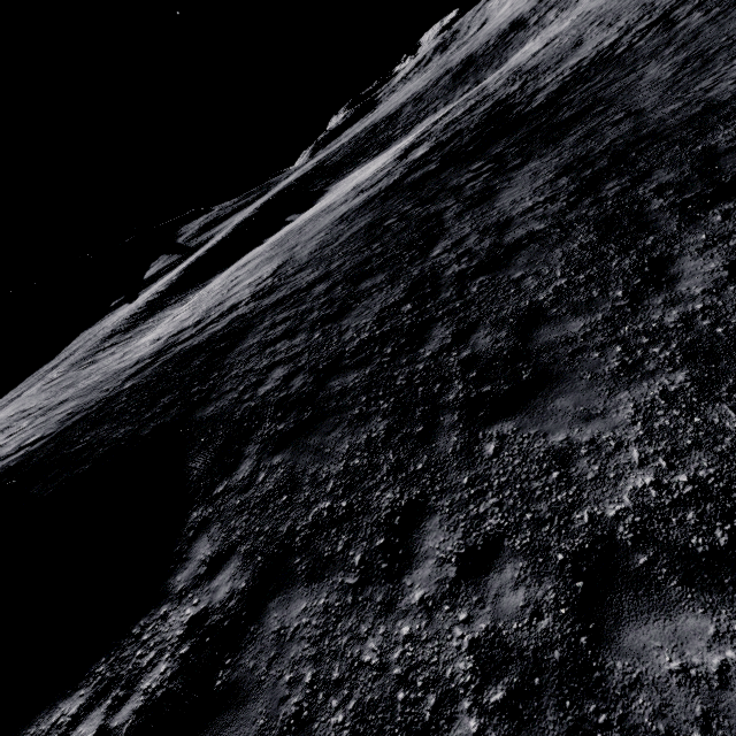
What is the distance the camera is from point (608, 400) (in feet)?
15.9

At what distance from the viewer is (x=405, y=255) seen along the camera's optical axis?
11000 millimetres

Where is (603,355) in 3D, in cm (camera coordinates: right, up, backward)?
(343, 18, -537)

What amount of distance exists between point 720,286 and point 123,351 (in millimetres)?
22400

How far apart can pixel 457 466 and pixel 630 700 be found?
271cm

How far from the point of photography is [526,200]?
10.1 metres

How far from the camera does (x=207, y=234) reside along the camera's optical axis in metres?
54.4

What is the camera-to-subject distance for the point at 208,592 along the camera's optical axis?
5625 mm

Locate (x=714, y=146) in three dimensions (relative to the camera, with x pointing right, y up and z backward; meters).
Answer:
(7.54, 4.81, -8.00)

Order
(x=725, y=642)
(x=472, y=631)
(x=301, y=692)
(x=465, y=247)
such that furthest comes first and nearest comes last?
1. (x=465, y=247)
2. (x=301, y=692)
3. (x=472, y=631)
4. (x=725, y=642)

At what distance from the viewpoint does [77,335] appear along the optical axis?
127 ft

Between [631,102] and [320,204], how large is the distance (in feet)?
63.9

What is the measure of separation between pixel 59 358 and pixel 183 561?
3431 cm

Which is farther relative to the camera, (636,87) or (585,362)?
(636,87)

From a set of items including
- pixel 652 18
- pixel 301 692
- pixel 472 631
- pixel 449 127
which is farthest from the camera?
pixel 449 127

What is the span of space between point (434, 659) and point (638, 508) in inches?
104

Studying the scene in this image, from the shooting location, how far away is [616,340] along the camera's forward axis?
5.44 metres

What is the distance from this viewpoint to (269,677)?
433 cm

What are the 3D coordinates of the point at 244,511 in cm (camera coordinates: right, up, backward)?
(-217, -251, -645)

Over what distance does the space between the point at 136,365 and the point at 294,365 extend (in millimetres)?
9481

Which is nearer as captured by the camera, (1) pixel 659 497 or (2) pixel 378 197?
(1) pixel 659 497

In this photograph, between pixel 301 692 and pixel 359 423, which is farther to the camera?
pixel 359 423

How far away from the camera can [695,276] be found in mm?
5656
